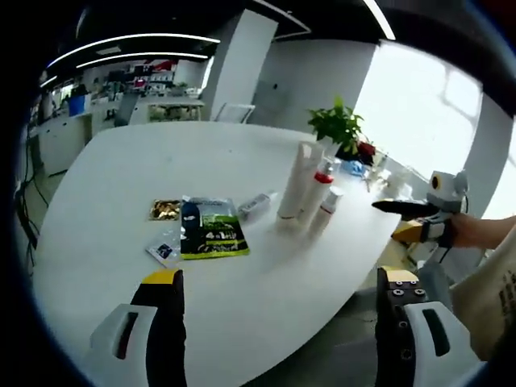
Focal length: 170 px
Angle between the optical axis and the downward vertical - 58 deg
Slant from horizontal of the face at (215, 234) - 1 deg
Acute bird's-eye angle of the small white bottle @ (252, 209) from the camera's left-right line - 56 deg
